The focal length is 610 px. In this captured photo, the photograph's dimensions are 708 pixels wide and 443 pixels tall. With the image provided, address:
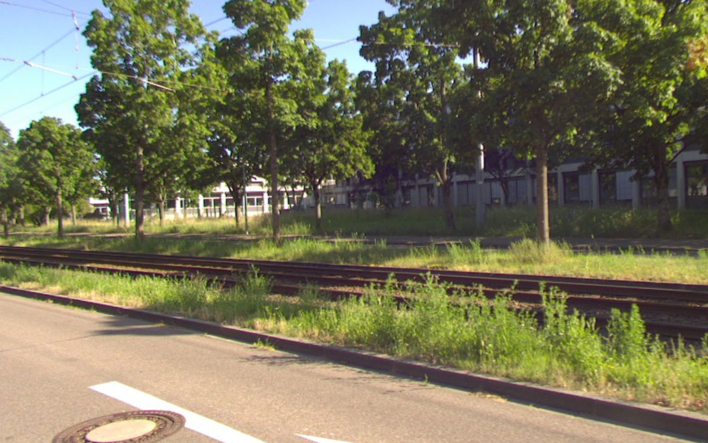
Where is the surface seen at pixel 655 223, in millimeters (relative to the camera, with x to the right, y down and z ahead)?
(14855, 113, 28676)

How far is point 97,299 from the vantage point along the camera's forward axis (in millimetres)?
11305

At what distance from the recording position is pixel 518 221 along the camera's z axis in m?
34.5

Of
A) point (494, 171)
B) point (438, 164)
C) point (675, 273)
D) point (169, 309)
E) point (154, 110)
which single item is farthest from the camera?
point (494, 171)

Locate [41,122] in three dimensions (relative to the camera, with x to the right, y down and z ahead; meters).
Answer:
(-20.02, -6.24, 41.27)

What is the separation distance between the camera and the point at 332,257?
19.2 metres

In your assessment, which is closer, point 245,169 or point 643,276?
point 643,276

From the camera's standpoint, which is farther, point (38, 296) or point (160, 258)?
point (160, 258)

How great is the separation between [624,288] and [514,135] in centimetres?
482

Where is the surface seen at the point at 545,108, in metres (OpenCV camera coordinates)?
(4.62, -2.65, 14.25)

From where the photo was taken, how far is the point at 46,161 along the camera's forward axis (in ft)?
130

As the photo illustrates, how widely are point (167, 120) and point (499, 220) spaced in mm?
19475

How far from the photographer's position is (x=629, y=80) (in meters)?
13.5

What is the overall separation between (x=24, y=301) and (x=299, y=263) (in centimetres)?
857

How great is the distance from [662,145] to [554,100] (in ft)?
43.4

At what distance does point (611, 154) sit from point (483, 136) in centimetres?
1596

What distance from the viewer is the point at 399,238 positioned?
112ft

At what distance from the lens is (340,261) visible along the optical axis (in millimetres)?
18704

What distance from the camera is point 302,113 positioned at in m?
23.3

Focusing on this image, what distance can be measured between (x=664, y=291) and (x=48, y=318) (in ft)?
33.6

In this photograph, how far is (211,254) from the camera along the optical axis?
80.6 ft

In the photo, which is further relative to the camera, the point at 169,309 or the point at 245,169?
the point at 245,169

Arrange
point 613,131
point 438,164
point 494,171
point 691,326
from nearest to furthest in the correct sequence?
point 691,326
point 613,131
point 438,164
point 494,171
